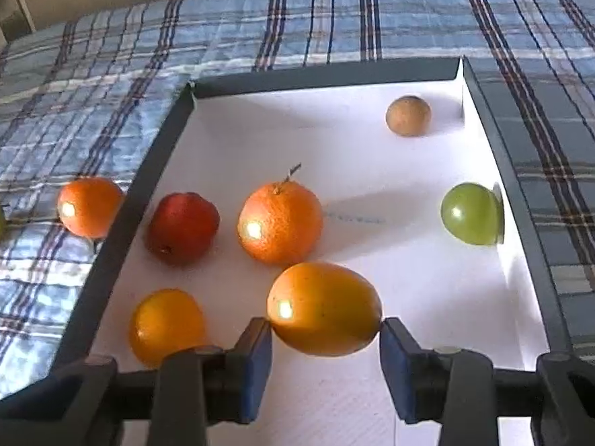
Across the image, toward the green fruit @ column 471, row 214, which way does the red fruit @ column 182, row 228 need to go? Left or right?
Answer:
right
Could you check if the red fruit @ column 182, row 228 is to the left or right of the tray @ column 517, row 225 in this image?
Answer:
left
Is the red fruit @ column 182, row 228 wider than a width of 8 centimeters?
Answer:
no
